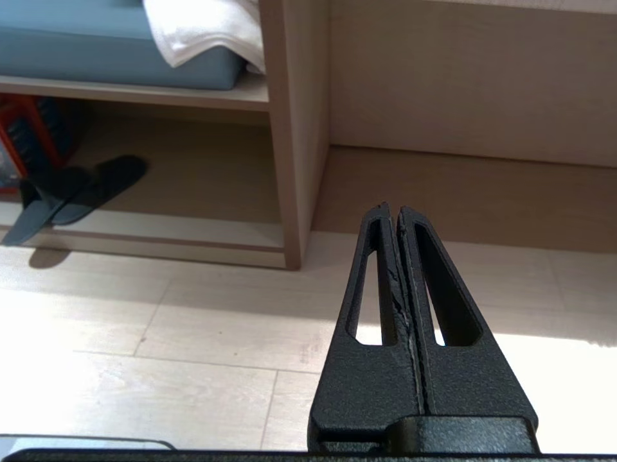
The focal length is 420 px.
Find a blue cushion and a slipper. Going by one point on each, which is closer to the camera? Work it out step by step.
Blue cushion: pixel (44, 39), depth: about 67.9 cm
Slipper: pixel (119, 172), depth: about 108.9 cm
Comparison: 67.9 < 108.9
Answer: blue cushion
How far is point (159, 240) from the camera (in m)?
0.956
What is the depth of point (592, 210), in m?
1.195
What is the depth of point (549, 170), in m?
1.318
